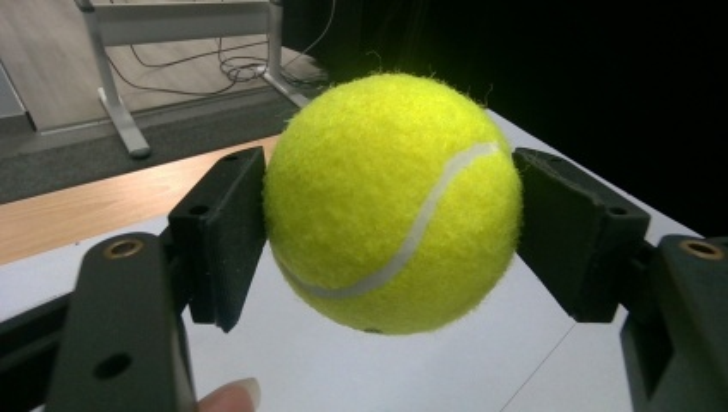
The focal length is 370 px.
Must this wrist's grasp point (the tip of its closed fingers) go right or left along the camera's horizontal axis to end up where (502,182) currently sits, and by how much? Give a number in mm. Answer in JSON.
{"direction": "right", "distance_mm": 29}

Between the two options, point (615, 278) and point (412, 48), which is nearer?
point (615, 278)

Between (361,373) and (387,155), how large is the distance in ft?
0.742

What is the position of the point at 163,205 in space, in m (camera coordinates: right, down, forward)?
(-0.205, -0.001, 0.380)

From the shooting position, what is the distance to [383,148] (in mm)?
82

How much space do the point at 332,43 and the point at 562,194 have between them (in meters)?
2.016

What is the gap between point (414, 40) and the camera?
1.492 metres

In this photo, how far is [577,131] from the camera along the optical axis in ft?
3.334

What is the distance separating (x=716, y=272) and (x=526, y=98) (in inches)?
48.91

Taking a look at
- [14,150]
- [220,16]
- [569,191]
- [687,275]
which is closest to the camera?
[687,275]

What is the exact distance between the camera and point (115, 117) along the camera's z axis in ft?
4.931

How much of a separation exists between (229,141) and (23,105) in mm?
719

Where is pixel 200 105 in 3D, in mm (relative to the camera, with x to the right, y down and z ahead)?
(-784, -482, 1774)

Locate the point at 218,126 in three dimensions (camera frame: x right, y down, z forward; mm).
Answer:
(-655, -363, 1678)

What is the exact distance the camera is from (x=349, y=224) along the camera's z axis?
84 millimetres

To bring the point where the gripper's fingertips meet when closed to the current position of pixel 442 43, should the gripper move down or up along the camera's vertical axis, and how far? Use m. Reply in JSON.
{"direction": "up", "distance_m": 0.622}

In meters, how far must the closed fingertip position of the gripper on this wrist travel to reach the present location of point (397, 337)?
0.216

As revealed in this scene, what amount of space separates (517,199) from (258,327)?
23.5 cm

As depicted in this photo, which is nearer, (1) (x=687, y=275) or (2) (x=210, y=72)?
(1) (x=687, y=275)

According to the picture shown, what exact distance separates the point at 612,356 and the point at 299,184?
13.94 inches

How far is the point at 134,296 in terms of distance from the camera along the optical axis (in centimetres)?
6.1

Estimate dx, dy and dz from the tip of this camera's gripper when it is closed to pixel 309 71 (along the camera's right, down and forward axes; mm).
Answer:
(-333, -815, 2147)

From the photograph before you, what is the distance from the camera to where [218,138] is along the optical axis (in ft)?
5.279

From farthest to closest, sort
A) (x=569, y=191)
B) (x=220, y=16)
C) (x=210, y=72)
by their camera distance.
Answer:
1. (x=210, y=72)
2. (x=220, y=16)
3. (x=569, y=191)

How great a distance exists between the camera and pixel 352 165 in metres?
0.083

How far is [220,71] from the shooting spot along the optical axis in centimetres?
207.6

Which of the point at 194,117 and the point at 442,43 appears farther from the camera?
the point at 194,117
